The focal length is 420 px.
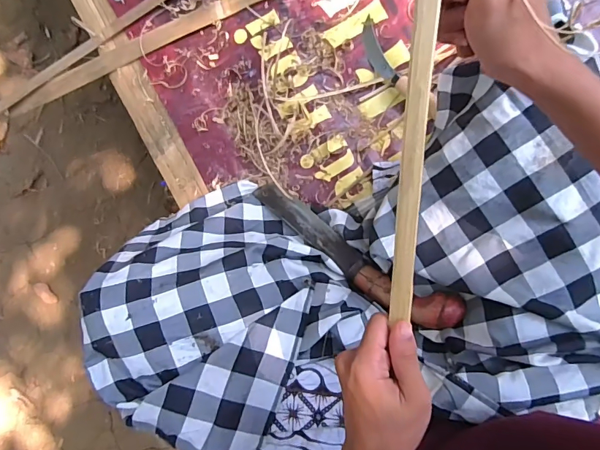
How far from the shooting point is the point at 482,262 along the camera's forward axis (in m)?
0.448

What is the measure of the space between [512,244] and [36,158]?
1.249 meters

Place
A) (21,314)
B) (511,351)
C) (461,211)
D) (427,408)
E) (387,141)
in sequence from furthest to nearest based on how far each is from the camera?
(21,314), (387,141), (461,211), (511,351), (427,408)

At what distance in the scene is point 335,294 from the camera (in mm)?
522

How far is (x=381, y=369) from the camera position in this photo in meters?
0.307

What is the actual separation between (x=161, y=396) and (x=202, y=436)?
6.3cm

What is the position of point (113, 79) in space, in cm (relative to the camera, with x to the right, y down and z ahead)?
(-31.8, -24.8, 71.9)

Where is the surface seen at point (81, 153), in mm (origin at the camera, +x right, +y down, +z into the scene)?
(-614, -200, 1182)

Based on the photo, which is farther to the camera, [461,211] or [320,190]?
[320,190]

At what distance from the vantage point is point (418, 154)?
11.05 inches

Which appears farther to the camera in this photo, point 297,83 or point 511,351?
point 297,83

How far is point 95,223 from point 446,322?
40.50 inches

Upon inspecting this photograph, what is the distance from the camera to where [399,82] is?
611 mm

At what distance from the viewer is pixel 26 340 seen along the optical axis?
3.928ft

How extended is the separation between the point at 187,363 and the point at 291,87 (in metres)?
0.420

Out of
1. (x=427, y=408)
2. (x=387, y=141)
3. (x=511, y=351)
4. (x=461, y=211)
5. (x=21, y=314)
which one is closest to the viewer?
(x=427, y=408)

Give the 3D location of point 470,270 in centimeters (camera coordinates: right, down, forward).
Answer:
(18.2, 4.9, 45.0)

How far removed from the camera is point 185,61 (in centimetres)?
68.9

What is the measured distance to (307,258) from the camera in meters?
0.563

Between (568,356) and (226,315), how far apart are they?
36.8 cm

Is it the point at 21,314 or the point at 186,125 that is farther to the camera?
the point at 21,314

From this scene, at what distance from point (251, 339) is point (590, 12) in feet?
2.051

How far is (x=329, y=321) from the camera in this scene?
488 mm
